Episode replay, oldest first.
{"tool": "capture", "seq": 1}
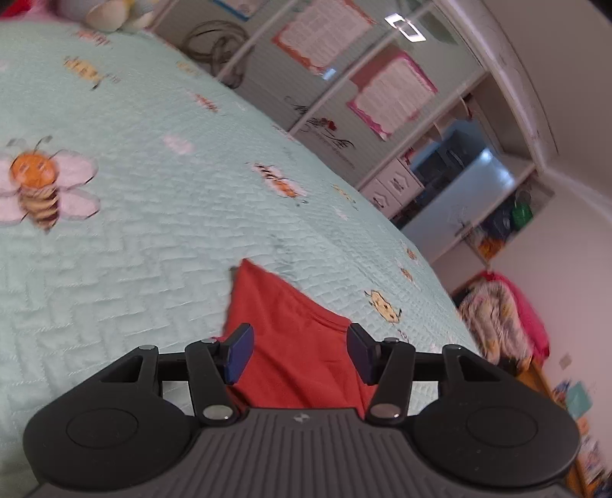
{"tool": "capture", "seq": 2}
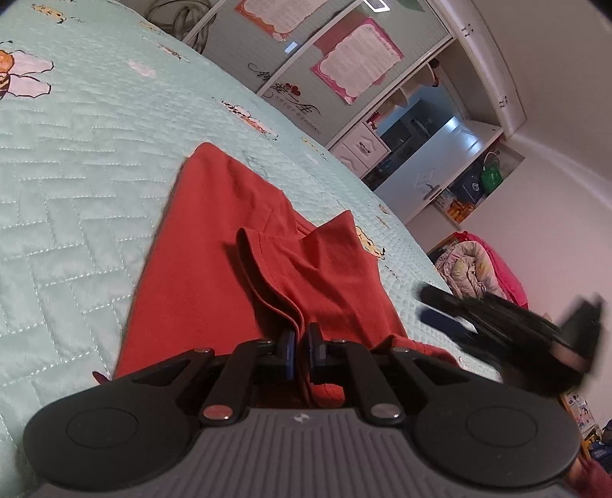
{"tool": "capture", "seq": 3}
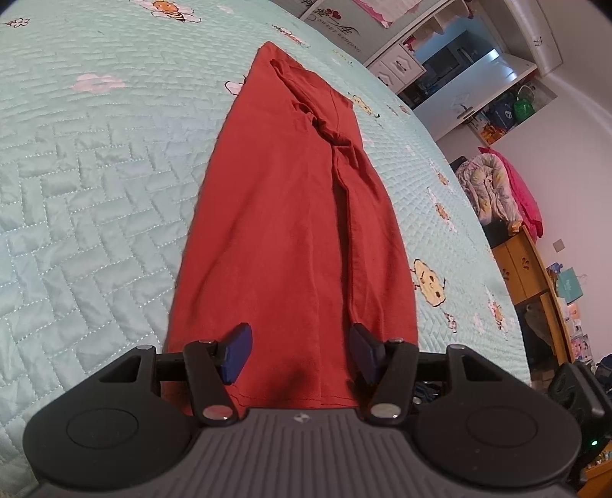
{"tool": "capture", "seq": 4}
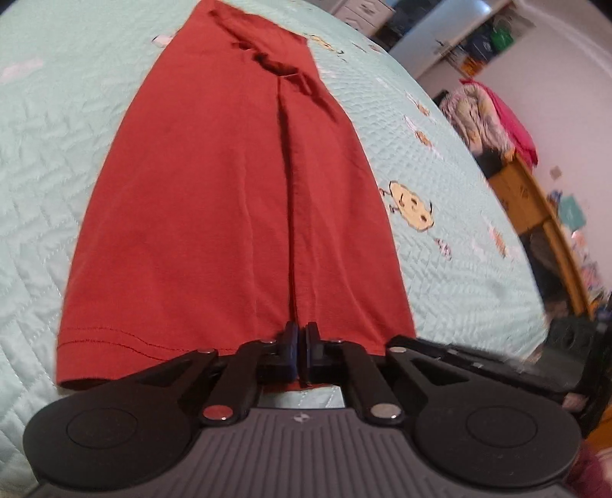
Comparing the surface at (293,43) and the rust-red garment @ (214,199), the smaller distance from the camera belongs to the rust-red garment @ (214,199).
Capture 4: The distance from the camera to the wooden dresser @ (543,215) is 114.0 cm.
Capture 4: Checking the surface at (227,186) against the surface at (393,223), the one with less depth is the surface at (227,186).
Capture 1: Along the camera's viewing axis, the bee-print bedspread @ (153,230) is 24.2 cm out.
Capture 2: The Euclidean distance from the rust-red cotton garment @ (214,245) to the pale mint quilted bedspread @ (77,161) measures 9.9 cm.
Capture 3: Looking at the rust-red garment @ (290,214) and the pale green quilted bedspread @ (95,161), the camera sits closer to the pale green quilted bedspread.
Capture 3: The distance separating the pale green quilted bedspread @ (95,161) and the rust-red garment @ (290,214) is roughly 16.8 cm.
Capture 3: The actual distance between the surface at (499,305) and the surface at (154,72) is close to 98.3 cm.
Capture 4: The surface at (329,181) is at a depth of 24.8 cm.
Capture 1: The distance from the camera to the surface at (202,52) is 151.3 cm.
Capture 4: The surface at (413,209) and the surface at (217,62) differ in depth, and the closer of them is the surface at (217,62).
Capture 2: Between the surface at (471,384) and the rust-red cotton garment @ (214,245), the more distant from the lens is the rust-red cotton garment @ (214,245).
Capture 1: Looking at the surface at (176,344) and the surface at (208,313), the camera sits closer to the surface at (176,344).
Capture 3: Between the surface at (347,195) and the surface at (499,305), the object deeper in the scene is the surface at (499,305).
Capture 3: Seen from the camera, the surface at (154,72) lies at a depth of 22.7 cm.
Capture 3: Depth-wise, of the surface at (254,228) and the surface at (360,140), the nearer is the surface at (254,228).
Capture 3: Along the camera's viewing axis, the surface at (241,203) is 22.0 cm out.
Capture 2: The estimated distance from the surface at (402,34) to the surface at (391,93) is 52.3 cm.
